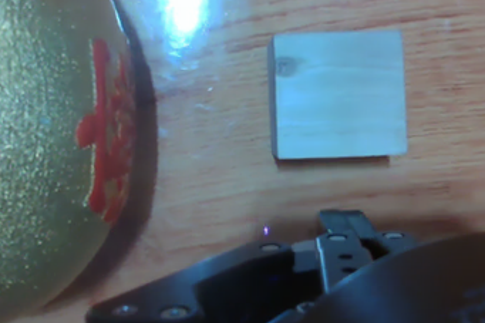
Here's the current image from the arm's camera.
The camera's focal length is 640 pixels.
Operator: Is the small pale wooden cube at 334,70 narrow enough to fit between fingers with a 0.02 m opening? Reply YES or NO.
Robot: NO.
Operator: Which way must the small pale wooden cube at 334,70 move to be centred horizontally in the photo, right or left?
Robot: Left.
